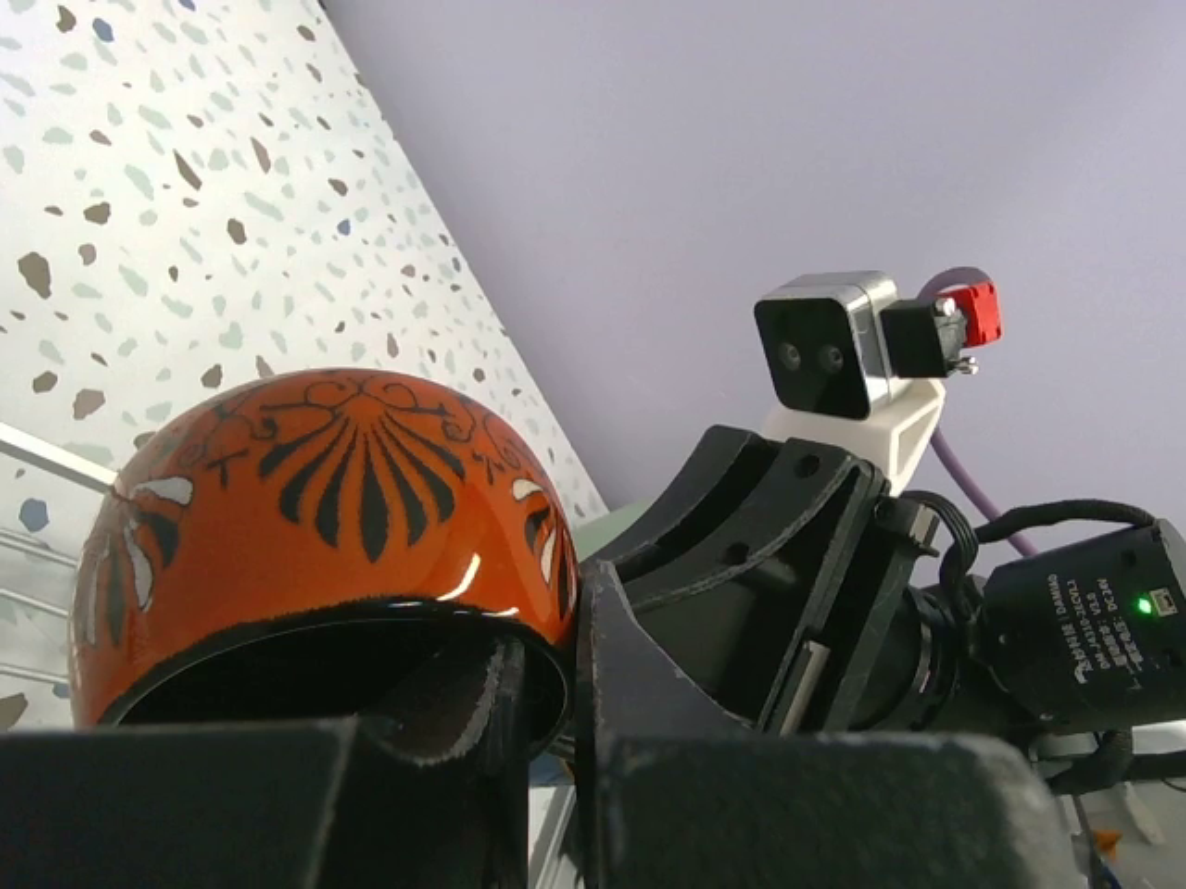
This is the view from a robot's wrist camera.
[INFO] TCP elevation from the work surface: 30.5 centimeters
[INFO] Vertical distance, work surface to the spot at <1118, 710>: 39.9 centimeters
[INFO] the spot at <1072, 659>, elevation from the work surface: 39.2 centimeters
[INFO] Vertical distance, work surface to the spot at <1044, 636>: 38.7 centimeters
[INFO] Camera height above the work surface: 38.4 centimeters
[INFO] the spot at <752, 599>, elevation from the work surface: 32.1 centimeters
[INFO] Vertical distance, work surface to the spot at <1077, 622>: 39.6 centimeters
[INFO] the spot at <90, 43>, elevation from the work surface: 0.0 centimeters
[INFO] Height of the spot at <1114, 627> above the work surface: 40.4 centimeters
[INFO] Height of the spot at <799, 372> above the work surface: 34.3 centimeters
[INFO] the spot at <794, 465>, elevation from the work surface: 34.0 centimeters
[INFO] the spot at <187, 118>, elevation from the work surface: 0.0 centimeters
